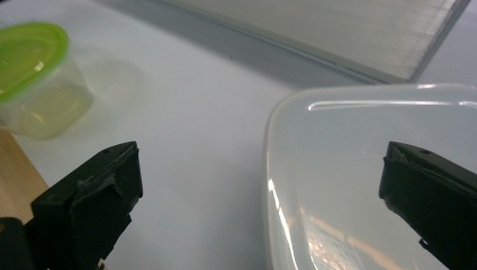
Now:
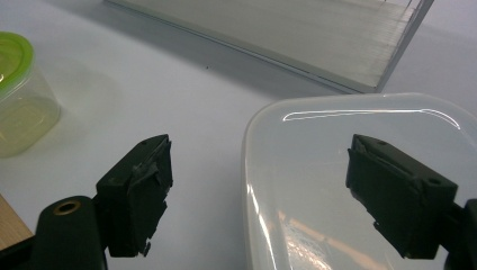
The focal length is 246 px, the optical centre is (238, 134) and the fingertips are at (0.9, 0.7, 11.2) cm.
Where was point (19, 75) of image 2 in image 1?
[56, 64]
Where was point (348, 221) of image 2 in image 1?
[372, 220]
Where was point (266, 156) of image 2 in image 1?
[288, 150]
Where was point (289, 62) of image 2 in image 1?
[316, 52]
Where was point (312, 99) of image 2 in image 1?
[338, 91]
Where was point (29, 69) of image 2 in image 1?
[64, 57]
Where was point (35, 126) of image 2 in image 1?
[69, 112]
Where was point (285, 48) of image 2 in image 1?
[312, 38]
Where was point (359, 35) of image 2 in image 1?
[393, 24]
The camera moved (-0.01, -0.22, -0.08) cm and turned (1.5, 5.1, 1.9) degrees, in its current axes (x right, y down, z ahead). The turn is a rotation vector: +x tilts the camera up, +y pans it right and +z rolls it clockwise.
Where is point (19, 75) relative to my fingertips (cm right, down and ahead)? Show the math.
Same point in image 1: (56, 64)
Lens distortion: small
Corrected for the turn = (56, 64) rotated by (-1.5, -5.1, -1.9) degrees = (19, 73)
Parallax in y = 73 - 75 = -2 px, too small to triangulate
Estimated depth ≈ 17.1 cm
Right of the camera ≈ -15.4 cm
Down from the camera ≈ -4.1 cm
Offset = (right, down, depth) - fingertips = (-15.4, -4.1, 17.1) - (0.9, 0.7, 11.2) = (-16.3, -4.8, 5.9) cm
Between the fingers? no
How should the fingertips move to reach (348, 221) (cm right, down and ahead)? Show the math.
Same point in image 1: (372, 220)
Lens distortion: small
Corrected for the turn = (372, 220) rotated by (-1.5, -5.1, -1.9) degrees = (349, 219)
Parallax in y = 219 - 221 = -2 px, too small to triangulate
Estimated depth ≈ 16.3 cm
Right of the camera = (x - centre x) * depth / focal length = (348 - 238) * 16.3 / 246 = 7.3 cm
Down from the camera = (y - centre y) * depth / focal length = (221 - 134) * 16.3 / 246 = 5.8 cm
Offset = (right, down, depth) - fingertips = (7.3, 5.8, 16.3) - (0.9, 0.7, 11.2) = (6.4, 5.1, 5.1) cm
Between the fingers? no
